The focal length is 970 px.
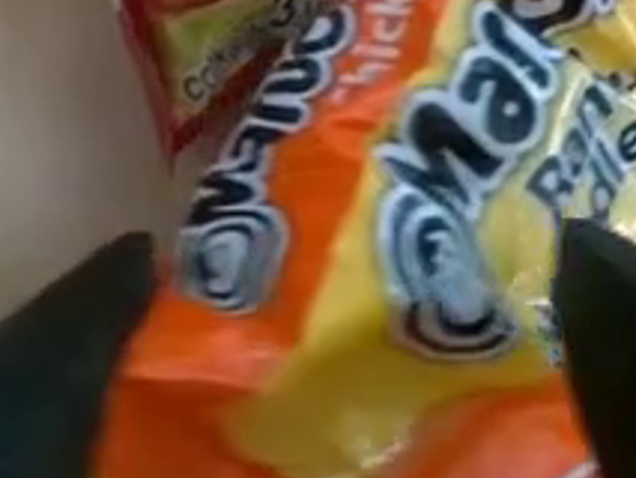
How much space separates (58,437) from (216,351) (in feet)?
0.08

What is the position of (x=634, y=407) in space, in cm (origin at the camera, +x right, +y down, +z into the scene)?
(2.8, 1.5, 8.9)

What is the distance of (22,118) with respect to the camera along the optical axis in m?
0.13

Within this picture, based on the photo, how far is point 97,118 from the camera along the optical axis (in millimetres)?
137

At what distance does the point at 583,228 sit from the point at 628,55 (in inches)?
1.84

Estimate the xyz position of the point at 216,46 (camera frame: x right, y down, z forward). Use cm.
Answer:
(-1.4, -2.6, 12.9)

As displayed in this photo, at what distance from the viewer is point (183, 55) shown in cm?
12.8

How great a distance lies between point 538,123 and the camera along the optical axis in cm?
12.3

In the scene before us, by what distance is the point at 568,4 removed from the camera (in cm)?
13.1

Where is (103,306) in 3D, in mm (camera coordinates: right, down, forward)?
(-19, 6, 86)

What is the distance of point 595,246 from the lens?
9.9 cm

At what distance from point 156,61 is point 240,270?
0.04 metres

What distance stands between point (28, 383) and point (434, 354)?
0.05 meters

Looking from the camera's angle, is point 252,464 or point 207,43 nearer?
point 252,464

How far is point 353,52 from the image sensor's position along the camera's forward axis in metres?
0.12

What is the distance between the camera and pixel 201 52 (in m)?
0.13

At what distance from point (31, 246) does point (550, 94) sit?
0.07 meters

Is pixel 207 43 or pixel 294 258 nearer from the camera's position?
pixel 294 258

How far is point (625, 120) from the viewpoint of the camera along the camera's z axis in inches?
5.33
